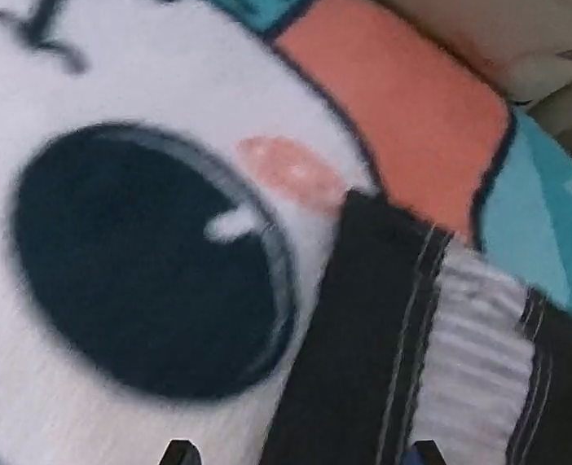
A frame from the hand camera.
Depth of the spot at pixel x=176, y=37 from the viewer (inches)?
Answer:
8 inches.
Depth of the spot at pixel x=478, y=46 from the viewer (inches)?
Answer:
10 inches.
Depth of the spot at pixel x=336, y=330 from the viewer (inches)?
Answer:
6 inches.
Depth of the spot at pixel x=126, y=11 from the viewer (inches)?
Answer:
8 inches.
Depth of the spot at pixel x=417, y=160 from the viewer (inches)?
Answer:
9 inches.
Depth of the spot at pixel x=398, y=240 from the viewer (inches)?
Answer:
7 inches.
